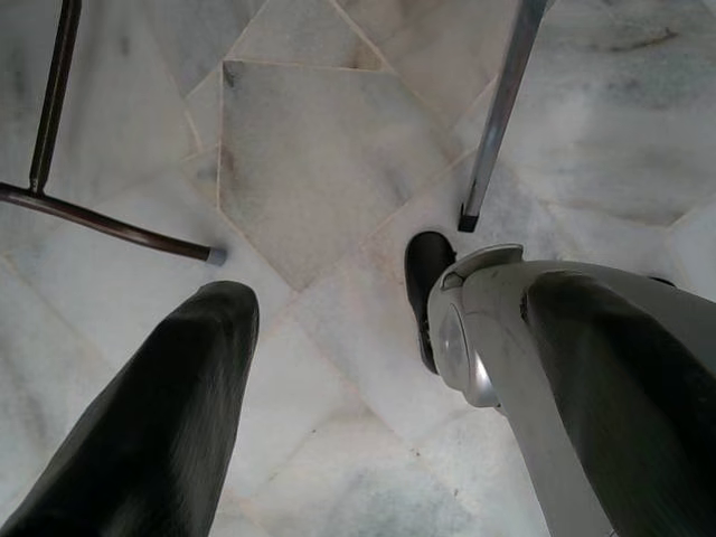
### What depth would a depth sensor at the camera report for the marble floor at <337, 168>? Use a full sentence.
From where the picture was taken, the marble floor at <337, 168> is about 61.4 centimeters away.

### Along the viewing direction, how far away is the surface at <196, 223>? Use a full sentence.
The distance between the lens and the surface at <196, 223> is 63.5 centimeters.

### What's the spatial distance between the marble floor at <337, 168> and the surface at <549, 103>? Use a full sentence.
A string stretched from the marble floor at <337, 168> to the surface at <549, 103> would measure 28.8 centimeters.

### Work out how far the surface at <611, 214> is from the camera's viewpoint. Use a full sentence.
The camera sees the surface at <611, 214> at a depth of 58.7 centimeters.

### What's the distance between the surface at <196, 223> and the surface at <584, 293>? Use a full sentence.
Measured in 3D, the distance from the surface at <196, 223> to the surface at <584, 293> is 61.8 centimeters.

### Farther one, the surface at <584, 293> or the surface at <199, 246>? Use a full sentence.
When the surface at <584, 293> and the surface at <199, 246> are compared by camera distance, the farther is the surface at <199, 246>.

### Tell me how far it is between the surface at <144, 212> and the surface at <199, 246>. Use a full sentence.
As the crow flies, the surface at <144, 212> to the surface at <199, 246> is 11.3 centimeters.

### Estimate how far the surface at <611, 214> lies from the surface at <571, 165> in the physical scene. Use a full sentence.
The surface at <571, 165> and the surface at <611, 214> sit about 8.2 centimeters from each other.

